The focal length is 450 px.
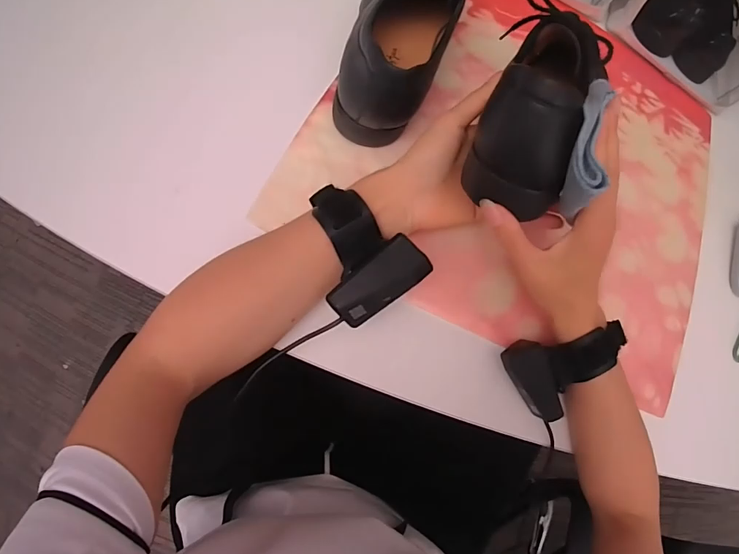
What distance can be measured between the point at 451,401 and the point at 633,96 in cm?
42.3

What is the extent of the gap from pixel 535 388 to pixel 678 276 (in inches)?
9.02

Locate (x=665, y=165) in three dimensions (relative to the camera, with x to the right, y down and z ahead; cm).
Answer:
(34.0, -13.3, 42.8)

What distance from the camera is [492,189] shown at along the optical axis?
0.281 metres

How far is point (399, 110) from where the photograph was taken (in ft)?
1.112

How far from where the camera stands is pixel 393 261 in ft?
0.988

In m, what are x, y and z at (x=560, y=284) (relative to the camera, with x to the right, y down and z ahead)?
(0.136, 0.006, 0.300)

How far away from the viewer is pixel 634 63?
0.452 meters

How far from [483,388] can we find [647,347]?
188 mm

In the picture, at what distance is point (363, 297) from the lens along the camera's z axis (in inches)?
11.97

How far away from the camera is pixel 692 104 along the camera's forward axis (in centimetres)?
46.2

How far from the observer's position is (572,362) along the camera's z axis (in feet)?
1.051

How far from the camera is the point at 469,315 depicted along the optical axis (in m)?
0.365

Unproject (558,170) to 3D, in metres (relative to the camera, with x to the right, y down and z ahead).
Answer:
(0.118, -0.068, 0.261)

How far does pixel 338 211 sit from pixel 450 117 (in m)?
0.106

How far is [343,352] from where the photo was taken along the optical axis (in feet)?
1.133

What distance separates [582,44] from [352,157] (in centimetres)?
21.2
